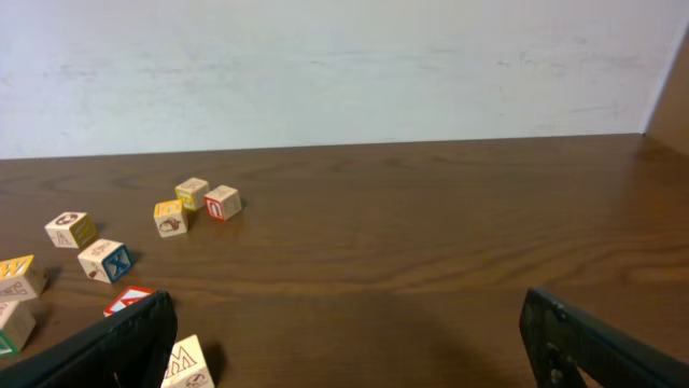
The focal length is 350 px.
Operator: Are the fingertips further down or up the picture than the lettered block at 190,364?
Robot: up
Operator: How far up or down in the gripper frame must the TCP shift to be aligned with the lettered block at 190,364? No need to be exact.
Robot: 0.13 m down
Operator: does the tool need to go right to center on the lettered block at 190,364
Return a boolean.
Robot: false
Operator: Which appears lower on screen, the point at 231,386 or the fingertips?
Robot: the point at 231,386
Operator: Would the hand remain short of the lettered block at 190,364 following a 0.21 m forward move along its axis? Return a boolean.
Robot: false
